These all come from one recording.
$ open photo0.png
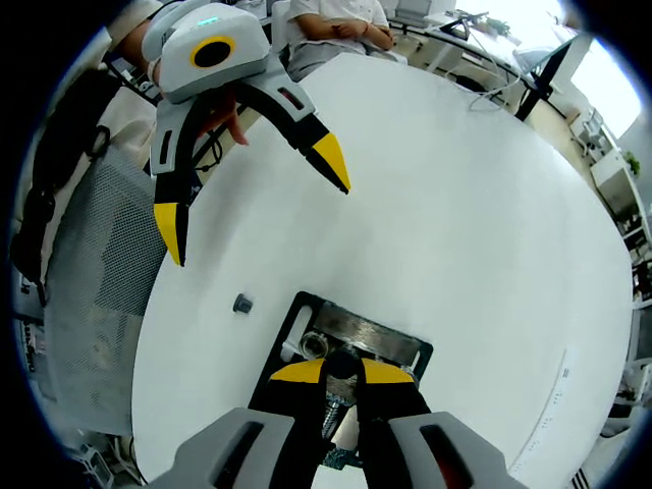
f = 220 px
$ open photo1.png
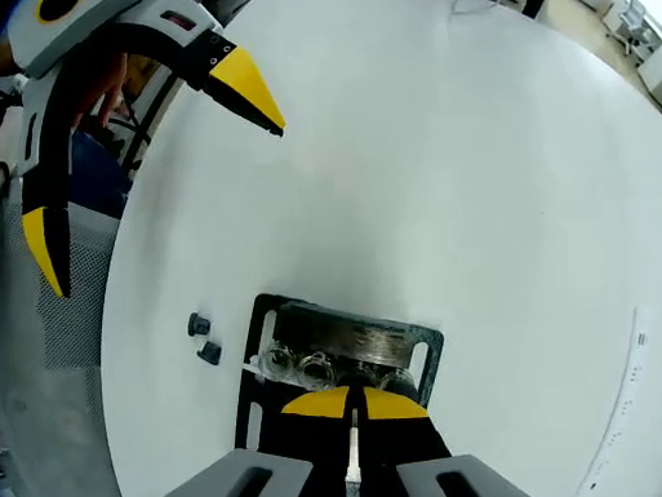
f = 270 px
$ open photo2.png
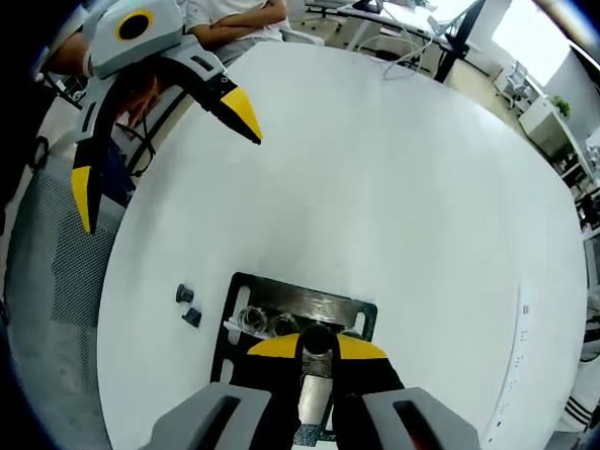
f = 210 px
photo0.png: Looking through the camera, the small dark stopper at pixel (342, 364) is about 12 centimeters away.
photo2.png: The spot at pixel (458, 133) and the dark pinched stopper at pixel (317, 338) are 40 centimeters apart.
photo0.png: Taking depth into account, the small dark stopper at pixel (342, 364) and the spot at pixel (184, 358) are 19 centimeters apart.
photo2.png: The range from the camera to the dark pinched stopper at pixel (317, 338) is 11 centimeters.
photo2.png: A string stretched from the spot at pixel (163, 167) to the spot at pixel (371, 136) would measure 28 centimeters.
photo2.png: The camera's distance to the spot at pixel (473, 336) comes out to 17 centimeters.
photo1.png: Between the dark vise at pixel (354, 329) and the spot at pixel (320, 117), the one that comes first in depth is the dark vise at pixel (354, 329).
